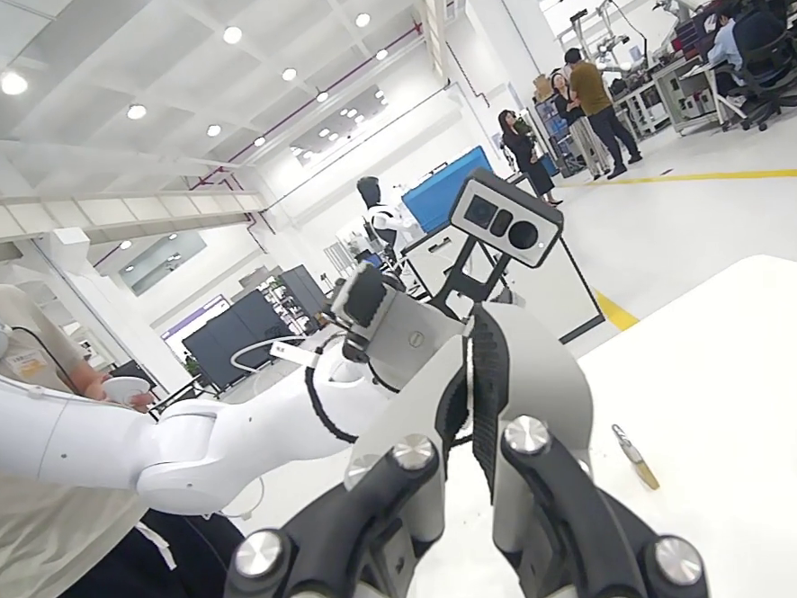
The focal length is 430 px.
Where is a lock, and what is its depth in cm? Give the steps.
Location: (637, 457)
Opposite edges: (614, 423), (655, 489)
Size in pixels = sqrt((655 - 614)^2 + (489 - 423)^2) = 78 px
Actual size: about 6.9 cm
Distance from the camera = focal length * actual size / size in pixels = 430 * 6.9 / 78 = 38.0 cm
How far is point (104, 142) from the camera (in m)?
4.630
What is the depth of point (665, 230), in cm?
298.4
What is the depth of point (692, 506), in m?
0.350
